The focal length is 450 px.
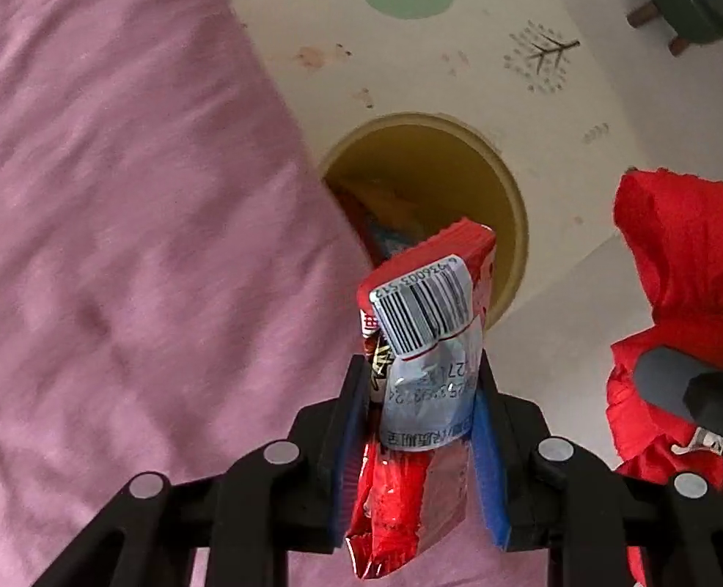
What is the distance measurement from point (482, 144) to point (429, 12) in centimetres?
46.9

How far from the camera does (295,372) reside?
22.1cm

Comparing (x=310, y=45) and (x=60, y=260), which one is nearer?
(x=60, y=260)

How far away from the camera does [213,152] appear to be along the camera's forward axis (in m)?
0.22

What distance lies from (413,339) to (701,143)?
1.44 meters

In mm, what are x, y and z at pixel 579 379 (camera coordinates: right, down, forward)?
(481, 203, 914)

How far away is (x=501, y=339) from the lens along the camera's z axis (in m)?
0.86

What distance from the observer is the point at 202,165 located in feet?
0.70

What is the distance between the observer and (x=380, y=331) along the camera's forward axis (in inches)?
3.89

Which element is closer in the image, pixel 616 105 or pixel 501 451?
pixel 501 451

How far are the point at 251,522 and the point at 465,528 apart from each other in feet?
0.72

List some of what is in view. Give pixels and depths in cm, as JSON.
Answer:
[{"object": "red snack wrapper", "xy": [416, 398], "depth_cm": 9.6}, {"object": "pink bed", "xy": [49, 134], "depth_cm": 18.8}, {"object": "yellow trash bin", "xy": [507, 200], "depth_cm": 54.5}]

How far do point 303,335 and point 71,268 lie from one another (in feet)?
0.41

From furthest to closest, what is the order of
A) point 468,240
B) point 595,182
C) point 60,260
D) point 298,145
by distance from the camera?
point 595,182 > point 298,145 > point 60,260 > point 468,240

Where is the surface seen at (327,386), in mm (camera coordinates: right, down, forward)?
(-18, 47, 224)

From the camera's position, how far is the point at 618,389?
0.416ft

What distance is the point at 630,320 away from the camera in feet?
3.11

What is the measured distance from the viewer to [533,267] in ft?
2.83
